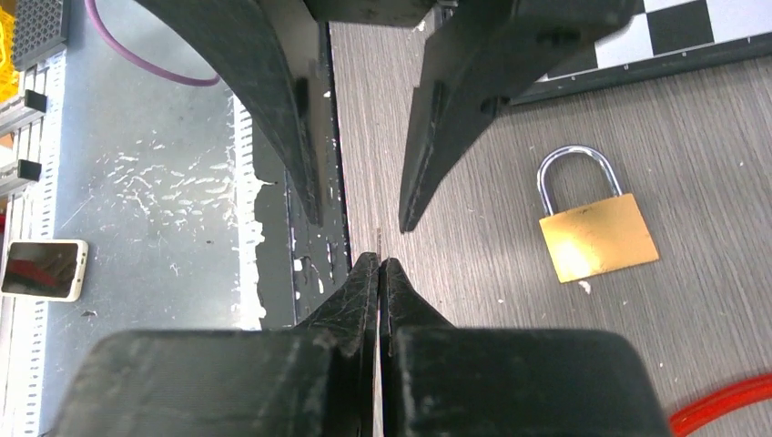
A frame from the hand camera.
The distance between the lens and the brass padlock near (x=596, y=234) is 11.0 in.
In the real world, the longest dimension of the brass padlock near (x=596, y=234) is about 4.0 in.
